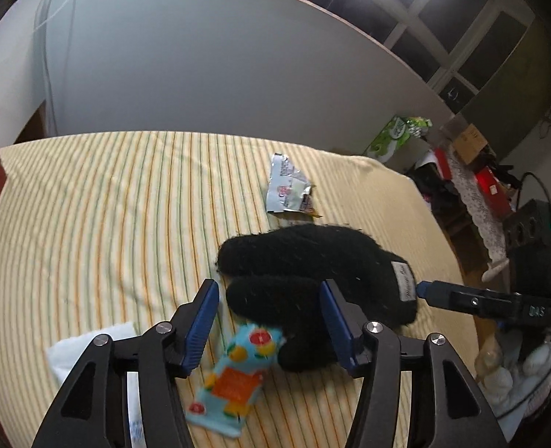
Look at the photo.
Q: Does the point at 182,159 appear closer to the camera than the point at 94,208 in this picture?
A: No.
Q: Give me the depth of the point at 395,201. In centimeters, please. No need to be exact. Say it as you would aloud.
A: Thirty-two centimetres.
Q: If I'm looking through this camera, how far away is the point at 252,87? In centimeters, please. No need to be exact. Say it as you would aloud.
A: Fifty-two centimetres.
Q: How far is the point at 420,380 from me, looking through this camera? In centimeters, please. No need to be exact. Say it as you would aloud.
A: Five centimetres.
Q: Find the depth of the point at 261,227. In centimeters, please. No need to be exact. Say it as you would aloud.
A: Nineteen centimetres.
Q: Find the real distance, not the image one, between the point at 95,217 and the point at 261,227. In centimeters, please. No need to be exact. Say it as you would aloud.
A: Fourteen centimetres.
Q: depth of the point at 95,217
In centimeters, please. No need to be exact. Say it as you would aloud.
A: Thirteen centimetres.
